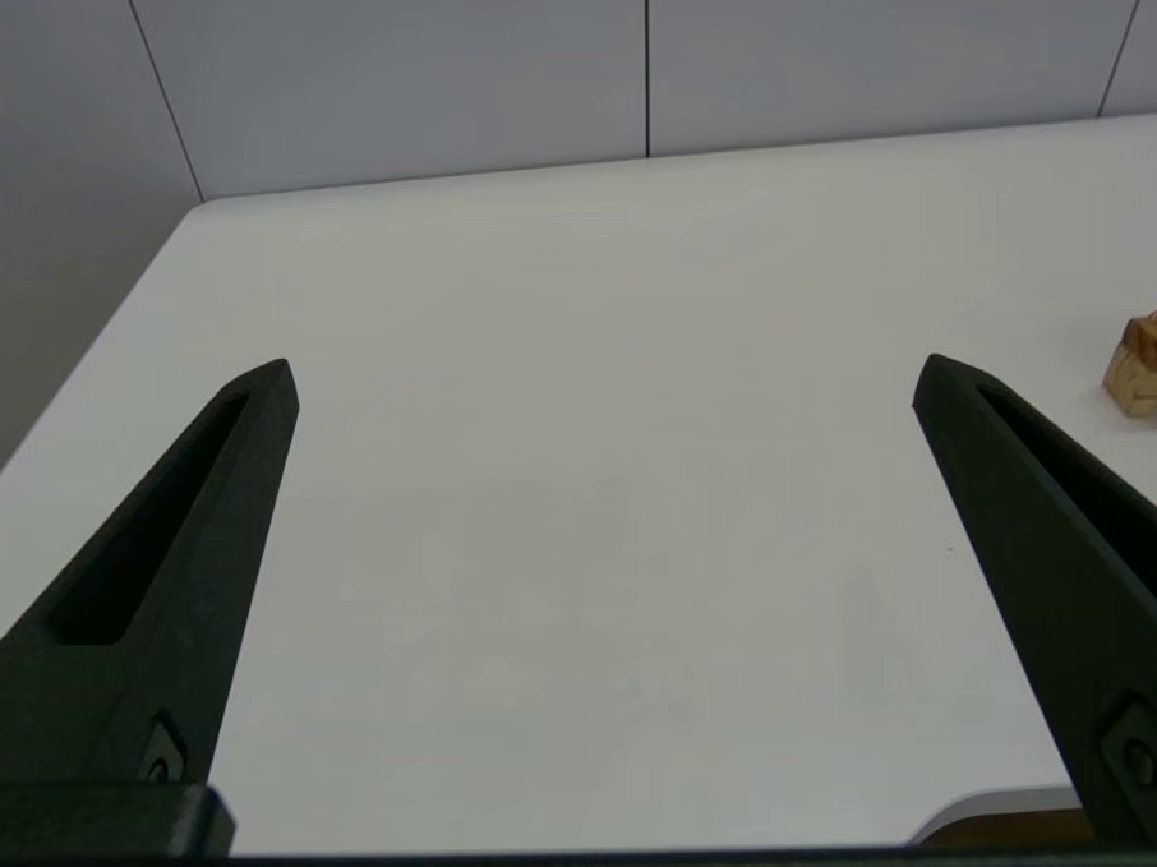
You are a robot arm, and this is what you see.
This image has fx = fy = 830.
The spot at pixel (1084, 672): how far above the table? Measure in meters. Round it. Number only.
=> 0.21
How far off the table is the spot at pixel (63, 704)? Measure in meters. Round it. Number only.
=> 0.23
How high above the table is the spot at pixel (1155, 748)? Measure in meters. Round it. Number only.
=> 0.21
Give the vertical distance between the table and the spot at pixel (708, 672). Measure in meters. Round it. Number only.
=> 0.00
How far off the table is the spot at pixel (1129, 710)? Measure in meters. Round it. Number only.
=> 0.21
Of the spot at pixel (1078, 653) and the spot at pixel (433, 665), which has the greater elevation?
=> spot at pixel (1078, 653)
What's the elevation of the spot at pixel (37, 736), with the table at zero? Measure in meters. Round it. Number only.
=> 0.23
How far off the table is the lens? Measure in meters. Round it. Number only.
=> 0.29
